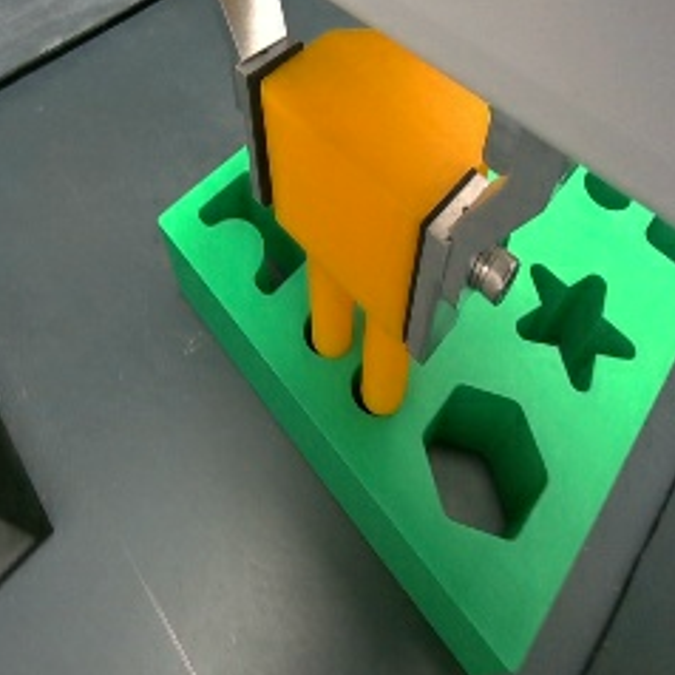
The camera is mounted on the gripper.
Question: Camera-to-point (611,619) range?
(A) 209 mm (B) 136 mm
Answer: (A)

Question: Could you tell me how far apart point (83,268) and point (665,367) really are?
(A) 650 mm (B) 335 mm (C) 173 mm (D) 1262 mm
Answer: (B)

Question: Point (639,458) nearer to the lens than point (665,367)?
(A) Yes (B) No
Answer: (B)

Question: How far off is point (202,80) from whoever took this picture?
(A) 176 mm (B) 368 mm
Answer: (B)

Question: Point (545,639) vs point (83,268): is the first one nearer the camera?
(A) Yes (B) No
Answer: (A)

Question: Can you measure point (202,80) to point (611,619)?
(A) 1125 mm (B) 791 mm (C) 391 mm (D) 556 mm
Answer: (C)

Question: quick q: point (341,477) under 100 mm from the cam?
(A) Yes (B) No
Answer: (B)

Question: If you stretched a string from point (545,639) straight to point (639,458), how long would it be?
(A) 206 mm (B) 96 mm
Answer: (B)

